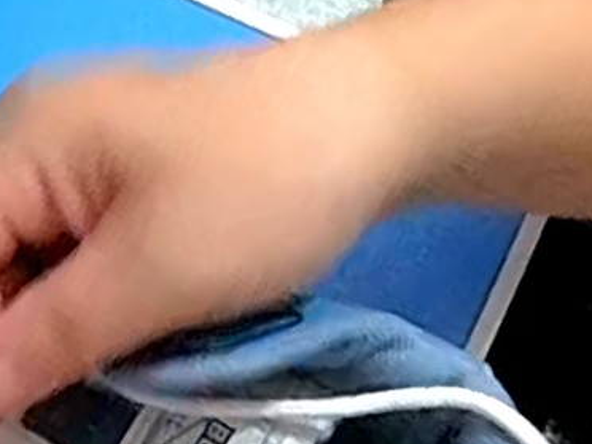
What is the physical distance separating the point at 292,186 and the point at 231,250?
17 mm

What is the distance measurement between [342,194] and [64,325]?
2.39 inches

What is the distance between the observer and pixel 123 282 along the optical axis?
0.202 meters

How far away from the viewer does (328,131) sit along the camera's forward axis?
0.204 m

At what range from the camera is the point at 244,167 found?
20.3 centimetres

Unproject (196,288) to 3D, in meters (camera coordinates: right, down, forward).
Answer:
(-0.019, 0.013, 0.203)

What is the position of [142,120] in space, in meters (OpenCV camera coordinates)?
(-0.030, -0.020, 0.200)

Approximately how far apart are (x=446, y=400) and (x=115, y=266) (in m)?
0.072

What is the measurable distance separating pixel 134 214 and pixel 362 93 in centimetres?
5.1

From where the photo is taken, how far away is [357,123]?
205mm

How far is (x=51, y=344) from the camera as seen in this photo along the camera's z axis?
8.18 inches

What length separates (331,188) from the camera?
0.675 feet

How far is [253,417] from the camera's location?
22.6 cm

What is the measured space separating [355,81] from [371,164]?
0.017 meters

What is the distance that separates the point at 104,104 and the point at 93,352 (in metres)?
0.049

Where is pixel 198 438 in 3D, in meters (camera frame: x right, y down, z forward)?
(-0.021, 0.046, 0.227)

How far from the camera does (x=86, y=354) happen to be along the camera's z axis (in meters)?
0.206

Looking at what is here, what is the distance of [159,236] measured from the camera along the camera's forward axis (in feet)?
0.660
